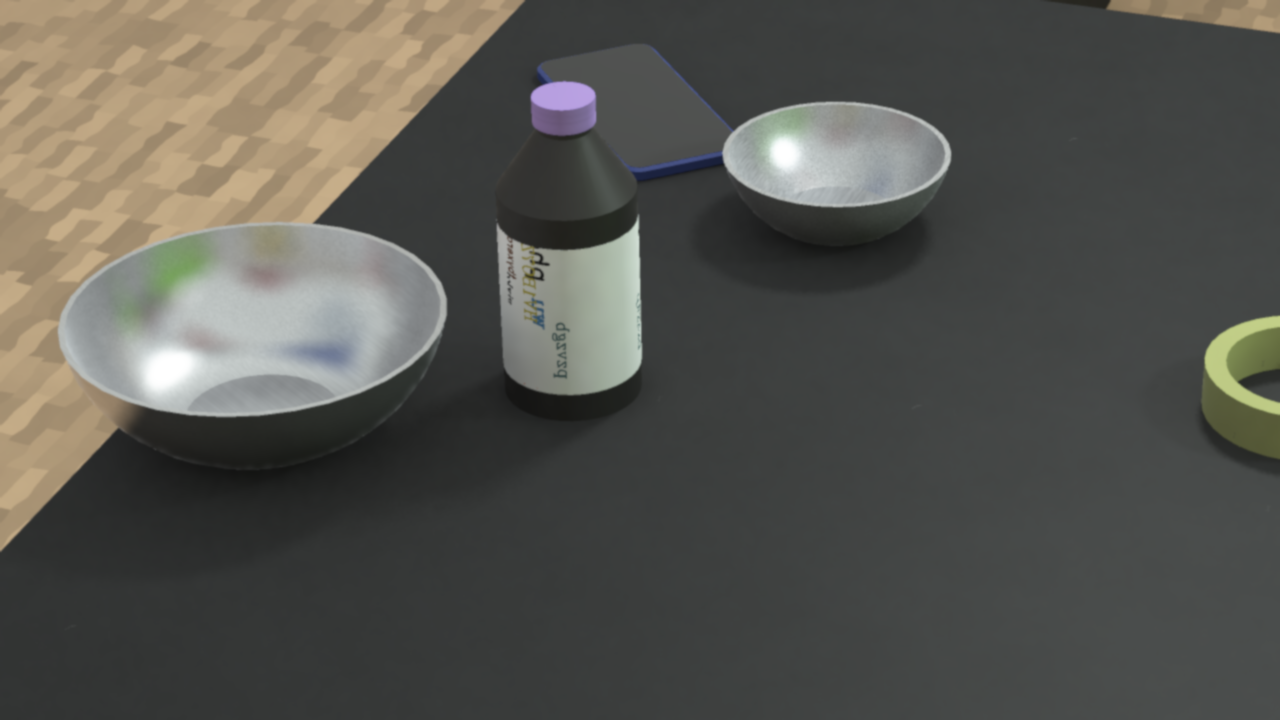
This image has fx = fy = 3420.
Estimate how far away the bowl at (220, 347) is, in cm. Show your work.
Physical size ≈ 17.9 cm
Opposite edges: (63, 354), (440, 338)
Apparent size = √((440 - 63)² + (354 - 338)²) = 377 px
Distance from the camera = focal length · physical size / apparent size = 3420 · 17.9 / 377 = 162.4 cm
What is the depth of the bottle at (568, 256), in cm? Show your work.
Physical size ≈ 16.6 cm
Opposite edges: (561, 82), (576, 420)
Apparent size = √((576 - 561)² + (420 - 82)²) = 338 px
Distance from the camera = focal length · physical size / apparent size = 3420 · 16.6 / 338 = 168.0 cm
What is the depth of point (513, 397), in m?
1.664
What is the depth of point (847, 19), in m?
2.035
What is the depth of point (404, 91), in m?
3.374
